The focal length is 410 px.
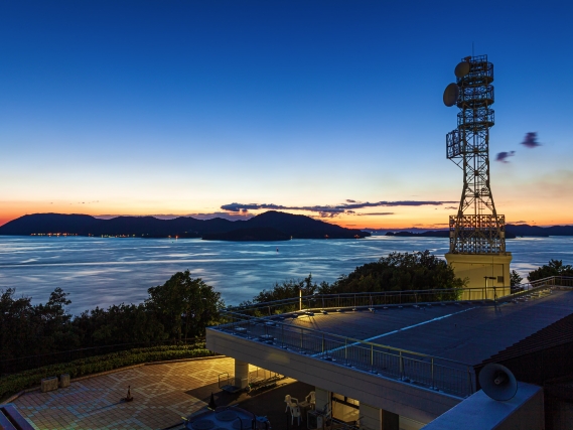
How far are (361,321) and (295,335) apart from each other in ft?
9.98

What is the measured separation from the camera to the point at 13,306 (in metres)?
15.5

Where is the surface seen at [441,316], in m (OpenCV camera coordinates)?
(5.17, 3.40, 13.87)

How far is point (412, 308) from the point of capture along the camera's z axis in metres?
15.5

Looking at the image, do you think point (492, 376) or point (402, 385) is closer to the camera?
point (492, 376)

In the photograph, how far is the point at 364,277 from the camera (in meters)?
23.7

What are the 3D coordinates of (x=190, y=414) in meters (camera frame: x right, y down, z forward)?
(-2.63, 5.48, 11.18)

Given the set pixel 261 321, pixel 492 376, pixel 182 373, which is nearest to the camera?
pixel 492 376

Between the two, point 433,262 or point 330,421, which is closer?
point 330,421

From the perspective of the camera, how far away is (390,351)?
9539mm

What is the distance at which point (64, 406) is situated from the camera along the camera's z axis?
1155 cm

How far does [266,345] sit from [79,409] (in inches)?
230

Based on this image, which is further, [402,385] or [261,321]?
[261,321]

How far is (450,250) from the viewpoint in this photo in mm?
26954

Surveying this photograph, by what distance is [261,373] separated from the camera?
44.9 ft

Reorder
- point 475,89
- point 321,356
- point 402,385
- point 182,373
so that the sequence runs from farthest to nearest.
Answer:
point 475,89, point 182,373, point 321,356, point 402,385

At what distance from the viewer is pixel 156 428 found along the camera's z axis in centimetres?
1034

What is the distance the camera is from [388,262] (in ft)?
90.9

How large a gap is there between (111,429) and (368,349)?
264 inches

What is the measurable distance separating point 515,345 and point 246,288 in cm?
5608

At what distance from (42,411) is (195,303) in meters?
8.12

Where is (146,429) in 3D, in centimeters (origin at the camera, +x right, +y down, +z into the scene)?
(-354, 542, 1025)

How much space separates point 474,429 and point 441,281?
20.0 m
